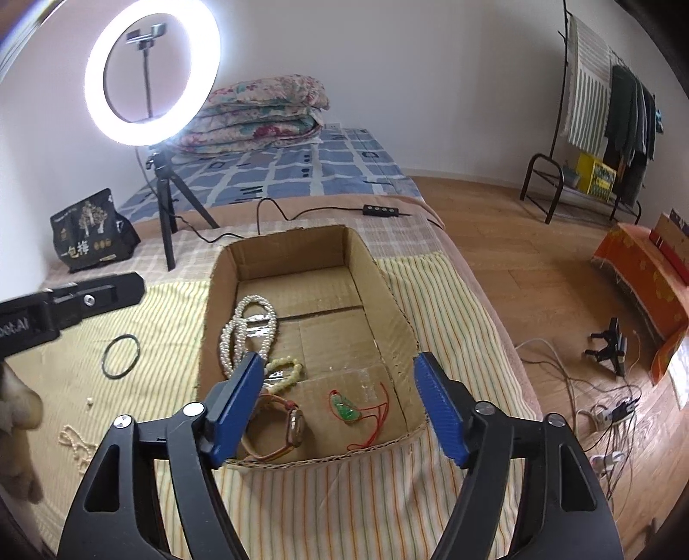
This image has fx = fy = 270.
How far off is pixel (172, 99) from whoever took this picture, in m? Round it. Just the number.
0.25
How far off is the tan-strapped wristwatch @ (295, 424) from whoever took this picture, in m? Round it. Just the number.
0.19
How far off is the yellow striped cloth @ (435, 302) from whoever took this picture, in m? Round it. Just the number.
0.31
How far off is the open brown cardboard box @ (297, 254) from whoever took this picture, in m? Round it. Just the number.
0.34
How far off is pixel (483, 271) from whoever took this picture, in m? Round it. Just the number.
0.89
